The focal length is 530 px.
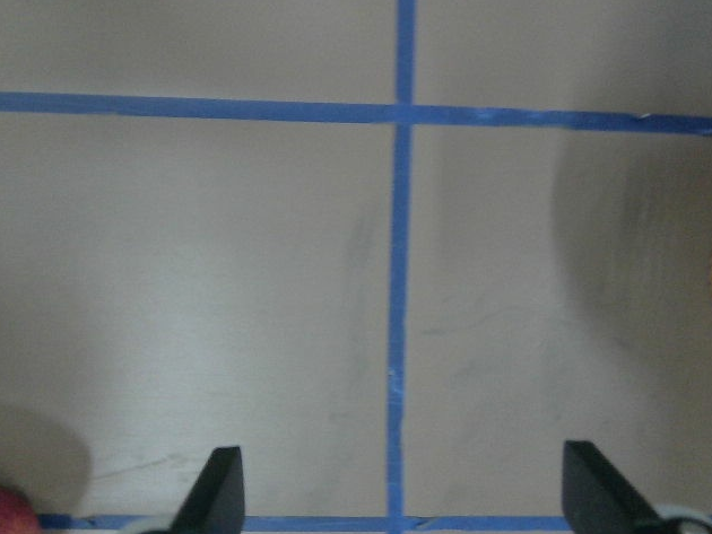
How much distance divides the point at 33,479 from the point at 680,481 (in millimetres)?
383

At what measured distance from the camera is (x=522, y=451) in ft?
1.009

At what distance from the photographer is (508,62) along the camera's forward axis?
271 millimetres

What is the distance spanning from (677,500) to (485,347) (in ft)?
0.516

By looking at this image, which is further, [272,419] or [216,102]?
[272,419]

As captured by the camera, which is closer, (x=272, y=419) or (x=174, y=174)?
(x=174, y=174)

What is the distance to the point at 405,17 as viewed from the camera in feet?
0.875

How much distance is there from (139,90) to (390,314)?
0.176 meters

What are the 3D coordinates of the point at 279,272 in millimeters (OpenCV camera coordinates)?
(-42, 3, 287)

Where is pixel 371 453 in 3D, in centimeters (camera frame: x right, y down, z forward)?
(0.9, 10.8, 30.6)

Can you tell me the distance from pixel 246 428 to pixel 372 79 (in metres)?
0.205

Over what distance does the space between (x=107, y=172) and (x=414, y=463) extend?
235 mm

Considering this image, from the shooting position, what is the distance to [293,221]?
283mm

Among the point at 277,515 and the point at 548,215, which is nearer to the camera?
the point at 548,215

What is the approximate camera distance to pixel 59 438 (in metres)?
0.300

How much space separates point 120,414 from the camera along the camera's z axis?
299 mm

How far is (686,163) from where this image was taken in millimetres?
282

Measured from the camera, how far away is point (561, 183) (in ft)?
0.925

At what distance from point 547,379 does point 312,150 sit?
185mm

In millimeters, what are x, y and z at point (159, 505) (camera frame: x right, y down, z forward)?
(-115, 140, 308)

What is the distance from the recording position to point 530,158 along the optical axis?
0.280m
